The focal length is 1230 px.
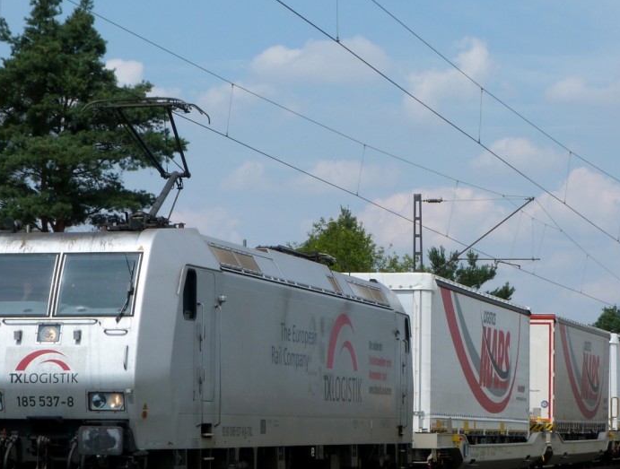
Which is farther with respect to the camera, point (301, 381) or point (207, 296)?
point (301, 381)

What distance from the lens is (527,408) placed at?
3023 centimetres

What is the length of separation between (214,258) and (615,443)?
87.6 ft

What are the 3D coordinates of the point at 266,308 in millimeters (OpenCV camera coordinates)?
(-643, 1090, 17965)

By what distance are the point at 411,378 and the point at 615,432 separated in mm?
17373

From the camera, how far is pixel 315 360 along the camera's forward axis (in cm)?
1948

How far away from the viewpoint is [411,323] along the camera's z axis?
2431 cm

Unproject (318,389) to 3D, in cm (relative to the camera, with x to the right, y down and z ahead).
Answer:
(13, 248, 1961)

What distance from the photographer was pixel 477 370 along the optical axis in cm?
2672

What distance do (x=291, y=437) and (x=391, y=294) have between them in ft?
18.2

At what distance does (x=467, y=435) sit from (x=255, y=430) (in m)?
9.61

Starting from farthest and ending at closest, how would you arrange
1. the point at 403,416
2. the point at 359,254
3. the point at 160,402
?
the point at 359,254 > the point at 403,416 > the point at 160,402

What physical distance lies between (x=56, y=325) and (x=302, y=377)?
5.25 m

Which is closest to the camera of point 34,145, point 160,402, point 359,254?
point 160,402

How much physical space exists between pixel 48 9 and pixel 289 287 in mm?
27028

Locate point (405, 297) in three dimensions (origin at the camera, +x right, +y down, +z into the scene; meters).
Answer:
(1.91, 1.27, 24.76)

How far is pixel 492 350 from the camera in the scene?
27866 mm

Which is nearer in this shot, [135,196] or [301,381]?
[301,381]

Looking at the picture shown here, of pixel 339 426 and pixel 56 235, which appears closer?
pixel 56 235

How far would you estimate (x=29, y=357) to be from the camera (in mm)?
14775

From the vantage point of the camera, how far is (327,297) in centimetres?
2023

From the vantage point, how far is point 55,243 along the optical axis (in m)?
15.5

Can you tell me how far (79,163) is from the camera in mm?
39427
